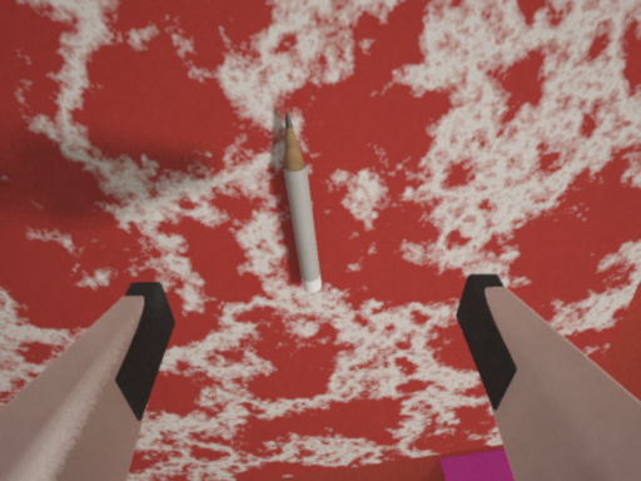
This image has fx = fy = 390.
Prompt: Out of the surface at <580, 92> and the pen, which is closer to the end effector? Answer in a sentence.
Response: The pen is nearest.

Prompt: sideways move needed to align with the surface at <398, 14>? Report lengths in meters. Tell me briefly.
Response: 0.032 meters right, roughly.

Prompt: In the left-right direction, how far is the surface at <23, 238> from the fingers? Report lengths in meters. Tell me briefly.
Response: Estimate: 0.143 meters left.

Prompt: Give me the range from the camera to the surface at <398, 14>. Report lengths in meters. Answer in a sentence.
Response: I'd estimate 0.143 meters.

